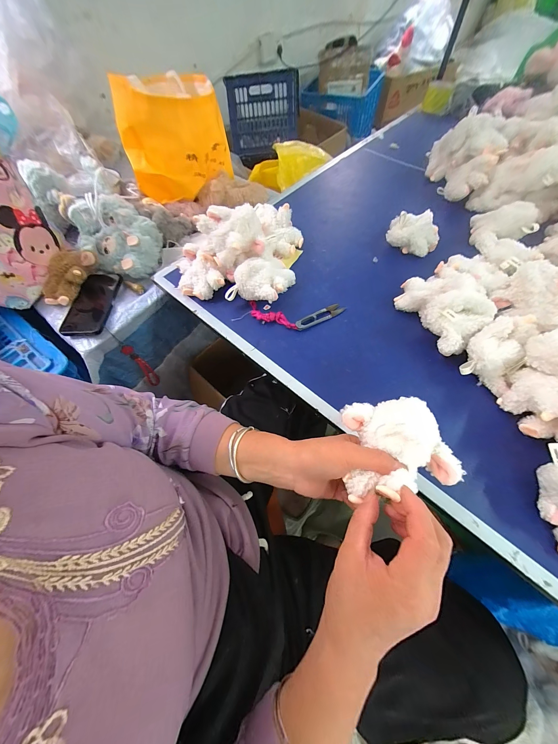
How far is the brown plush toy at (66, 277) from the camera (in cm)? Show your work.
Edge pixels: (81, 250), (47, 304)
Actual size: about 13.4 cm
Size in pixels = sqrt((81 - 47)^2 + (304 - 250)^2) = 64 px
Focal length: about 250 px
Depth = focal length * actual size / size in pixels = 250 * 13.4 / 64 = 52.3 cm
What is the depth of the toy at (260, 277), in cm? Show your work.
Edge pixels: (233, 278), (295, 280)
Actual size: about 11.5 cm
Size in pixels = sqrt((295 - 233)^2 + (280 - 278)^2) = 62 px
Depth = focal length * actual size / size in pixels = 250 * 11.5 / 62 = 46.4 cm
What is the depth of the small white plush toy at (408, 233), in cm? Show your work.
Edge pixels: (385, 234), (438, 234)
Actual size: about 11.4 cm
Size in pixels = 438 - 385 = 53 px
Depth = focal length * actual size / size in pixels = 250 * 11.4 / 53 = 53.8 cm
